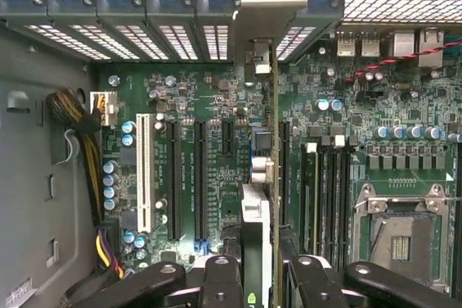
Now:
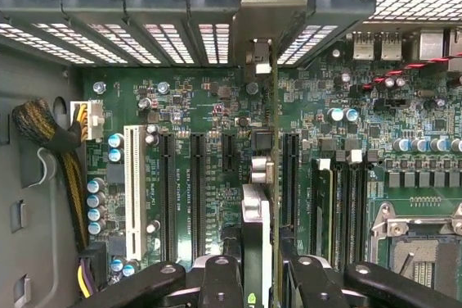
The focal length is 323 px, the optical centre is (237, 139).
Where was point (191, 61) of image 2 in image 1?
[195, 57]
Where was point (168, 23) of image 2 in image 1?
[179, 25]
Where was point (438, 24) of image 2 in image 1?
[409, 25]
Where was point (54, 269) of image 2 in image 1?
[75, 237]
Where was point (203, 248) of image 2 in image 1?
[205, 225]
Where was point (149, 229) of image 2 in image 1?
[157, 205]
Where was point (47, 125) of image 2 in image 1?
[75, 110]
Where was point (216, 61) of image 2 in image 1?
[217, 58]
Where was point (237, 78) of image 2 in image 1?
[235, 72]
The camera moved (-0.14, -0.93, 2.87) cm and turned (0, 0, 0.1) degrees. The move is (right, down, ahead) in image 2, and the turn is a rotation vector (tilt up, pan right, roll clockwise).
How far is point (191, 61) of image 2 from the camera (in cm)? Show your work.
Match in image 1: (195, 57)
Lens distortion: small
With the camera's turn undone = (195, 57) rotated by (0, 0, -0.1) degrees = (195, 57)
Shift in x = 195 - 191 = 4 px, too small to triangulate
Estimated depth: about 19.0 cm
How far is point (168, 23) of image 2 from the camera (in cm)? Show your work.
Match in image 1: (179, 25)
Lens distortion: small
With the camera's turn undone = (179, 25) rotated by (0, 0, -0.1) degrees = (179, 25)
Shift in x = 179 - 168 = 11 px
Pixels from centre = 179 - 237 = -58 px
Depth = (focal length * move right - pixels from centre * move ahead) / shift = (323 * (-0.14) - (-58) * 2.87) / 11 = (-45.22 - (-166.46)) / 11 = 121.24 / 11 = 11.0 cm
